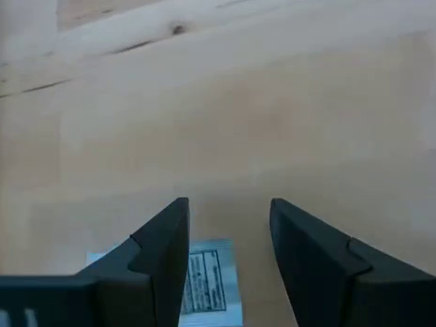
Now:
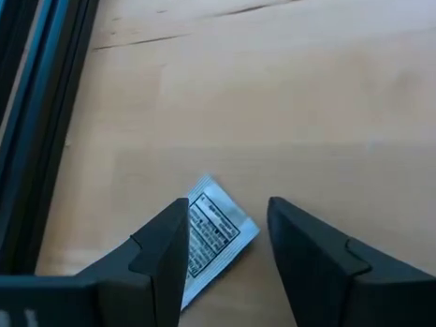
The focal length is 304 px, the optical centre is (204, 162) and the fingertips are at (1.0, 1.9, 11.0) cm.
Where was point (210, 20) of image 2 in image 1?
[99, 62]
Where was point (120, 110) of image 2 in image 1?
[24, 164]
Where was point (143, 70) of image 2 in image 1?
[41, 119]
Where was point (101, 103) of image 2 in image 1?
[3, 158]
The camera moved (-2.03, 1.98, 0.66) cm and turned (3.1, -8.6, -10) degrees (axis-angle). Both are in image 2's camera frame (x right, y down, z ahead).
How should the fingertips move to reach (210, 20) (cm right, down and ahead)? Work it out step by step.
Match in image 1: (99, 62)
Lens distortion: small
Without the rotation = (99, 62) rotated by (-3.1, 8.6, 10) degrees = (165, 71)
Disparity in y = 71 - 20 = 51 px
Pixels from centre = 71 - 162 = -91 px
Depth = (focal length * move down - pixels from centre * move ahead) / disparity = (304 * 1.98 - (-91) * 0.66) / 51 = (601.92 - (-60.06)) / 51 = 661.98 / 51 = 13.0 cm
Right of the camera = (x - centre x) * depth / focal length = (210 - 204) * 13.0 / 304 = 0.3 cm
Down from the camera = (y - centre y) * depth / focal length = (20 - 162) * 13.0 / 304 = -6.1 cm
From the fingertips = (right, down, depth) - fingertips = (0.3, -6.1, 13.0) - (1.0, 1.9, 11.0) = (-0.7, -8.0, 2.0) cm
Would the fingertips close on that exact spot? no
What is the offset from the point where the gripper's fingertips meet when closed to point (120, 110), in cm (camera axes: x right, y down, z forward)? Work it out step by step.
Match in image 1: (24, 164)
Lens distortion: small
Without the rotation = (24, 164) rotated by (-3.1, 8.6, 10) degrees = (82, 154)
Disparity in y = 154 - 110 = 44 px
Pixels from centre = 154 - 162 = -8 px
Depth = (focal length * move down - pixels from centre * move ahead) / disparity = (304 * 1.98 - (-8) * 0.66) / 44 = (601.92 - (-5.28)) / 44 = 607.2 / 44 = 13.8 cm
Right of the camera = (x - centre x) * depth / focal length = (120 - 204) * 13.8 / 304 = -3.8 cm
Down from the camera = (y - centre y) * depth / focal length = (110 - 162) * 13.8 / 304 = -2.4 cm
From the fingertips = (right, down, depth) - fingertips = (-3.8, -2.4, 13.8) - (1.0, 1.9, 11.0) = (-4.8, -4.3, 2.8) cm
Would the fingertips close on that exact spot? no
